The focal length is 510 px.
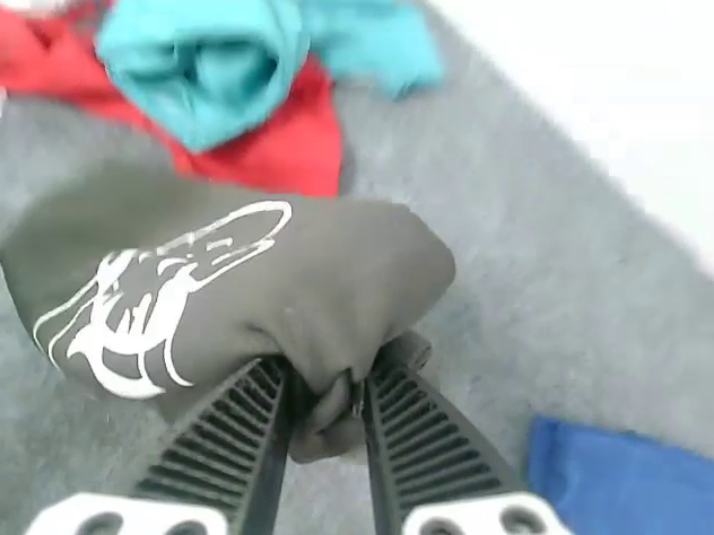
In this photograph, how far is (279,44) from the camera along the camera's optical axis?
0.298 m

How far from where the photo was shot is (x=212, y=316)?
12.9cm

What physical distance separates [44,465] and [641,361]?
419 mm

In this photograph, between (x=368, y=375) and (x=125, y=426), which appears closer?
(x=368, y=375)

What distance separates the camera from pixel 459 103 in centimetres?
41.5

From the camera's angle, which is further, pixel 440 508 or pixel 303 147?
pixel 303 147

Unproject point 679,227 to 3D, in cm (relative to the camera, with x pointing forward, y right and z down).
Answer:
(44.2, 28.2, -3.5)

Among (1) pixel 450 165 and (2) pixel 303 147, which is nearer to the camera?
(2) pixel 303 147

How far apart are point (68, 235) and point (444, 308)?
0.854 ft

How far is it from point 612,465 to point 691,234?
0.716ft

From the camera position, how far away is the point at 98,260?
0.548 feet

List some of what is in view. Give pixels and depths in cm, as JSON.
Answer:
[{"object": "dark shirt", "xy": [220, 278], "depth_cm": 13.5}]

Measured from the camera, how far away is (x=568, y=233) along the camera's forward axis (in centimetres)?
41.3

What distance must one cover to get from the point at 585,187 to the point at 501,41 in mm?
144

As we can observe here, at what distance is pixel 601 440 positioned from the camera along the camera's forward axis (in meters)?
0.366

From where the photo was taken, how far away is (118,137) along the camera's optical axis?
1.128 feet

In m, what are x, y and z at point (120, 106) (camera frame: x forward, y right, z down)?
(0.335, -0.154, -0.105)

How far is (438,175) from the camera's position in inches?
15.58
